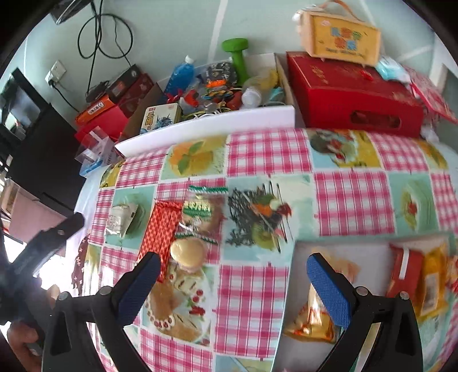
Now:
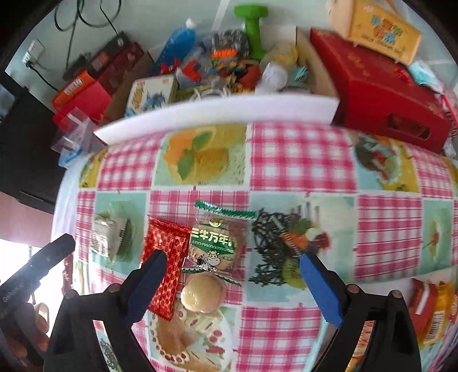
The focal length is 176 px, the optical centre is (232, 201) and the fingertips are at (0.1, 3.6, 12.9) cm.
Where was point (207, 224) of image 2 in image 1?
[194, 197]
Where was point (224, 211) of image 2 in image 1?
[207, 189]
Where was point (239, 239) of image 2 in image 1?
[217, 209]
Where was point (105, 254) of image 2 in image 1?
[117, 230]
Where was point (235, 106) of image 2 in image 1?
[219, 122]
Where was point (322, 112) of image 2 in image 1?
[283, 118]
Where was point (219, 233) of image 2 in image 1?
[202, 202]
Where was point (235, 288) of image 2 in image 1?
[214, 249]
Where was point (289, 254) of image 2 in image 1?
[257, 221]
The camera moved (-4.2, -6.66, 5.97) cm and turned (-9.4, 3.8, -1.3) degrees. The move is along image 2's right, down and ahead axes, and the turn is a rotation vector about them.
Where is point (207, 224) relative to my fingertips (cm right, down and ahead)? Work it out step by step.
In image 1: (194, 197)
Lens distortion: small
Without the rotation = (194, 197) rotated by (9.4, -3.8, 1.3) degrees = (181, 166)
Disparity in y = 166 − 224 = -58 px
Pixels from centre = 166 − 201 = -35 px
Depth = (focal length × move down − pixels from centre × move ahead) ÷ disparity = (176 × (-6.66) − (-35) × 5.97) ÷ (-58) = (-1172.16 − (-208.95)) ÷ (-58) = -963.21 ÷ (-58) = 16.6 cm
Right of the camera = (x − centre x) × depth ÷ focal length = (207 − 232) × 16.6 ÷ 176 = -2.4 cm
Down from the camera = (y − centre y) × depth ÷ focal length = (224 − 201) × 16.6 ÷ 176 = 2.2 cm
From the fingertips = (right, down, depth) − fingertips = (-2.4, 2.2, 16.6) − (0.1, 3.6, 12.9) = (-2.5, -1.4, 3.7) cm
Is that point where the fingertips would close? no
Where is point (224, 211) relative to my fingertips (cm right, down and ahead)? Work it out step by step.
In image 1: (207, 189)
Lens distortion: small
Without the rotation = (207, 189) rotated by (9.4, -3.8, 1.3) degrees = (195, 158)
Disparity in y = 158 − 211 = -53 px
Pixels from centre = 158 − 201 = -43 px
Depth = (focal length × move down − pixels from centre × move ahead) ÷ disparity = (176 × (-6.66) − (-43) × 5.97) ÷ (-53) = (-1172.16 − (-256.71)) ÷ (-53) = -915.45 ÷ (-53) = 17.3 cm
Right of the camera = (x − centre x) × depth ÷ focal length = (224 − 232) × 17.3 ÷ 176 = -0.8 cm
Down from the camera = (y − centre y) × depth ÷ focal length = (211 − 201) × 17.3 ÷ 176 = 1.0 cm
From the fingertips = (right, down, depth) − fingertips = (-0.8, 1.0, 17.3) − (0.1, 3.6, 12.9) = (-0.9, -2.6, 4.4) cm
Is that point where the fingertips would close? no
